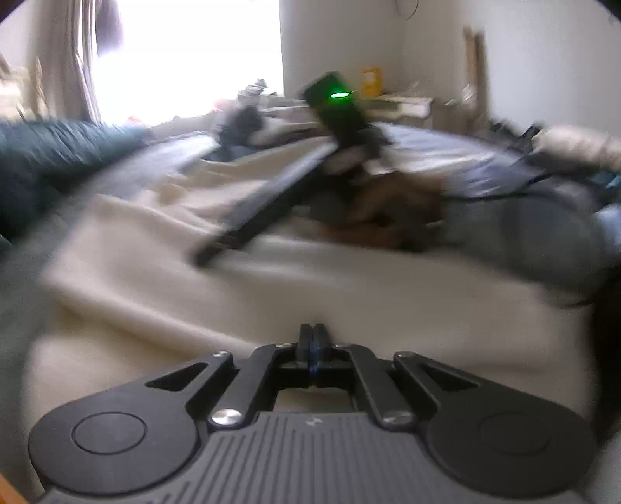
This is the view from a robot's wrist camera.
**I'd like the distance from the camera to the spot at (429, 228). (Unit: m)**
0.250 m.

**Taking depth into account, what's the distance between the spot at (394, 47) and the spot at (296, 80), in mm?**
1005 mm.

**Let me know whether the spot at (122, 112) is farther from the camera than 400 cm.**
Nope.

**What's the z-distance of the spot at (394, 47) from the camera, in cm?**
199.2 cm.

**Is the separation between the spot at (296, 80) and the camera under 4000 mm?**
Yep.

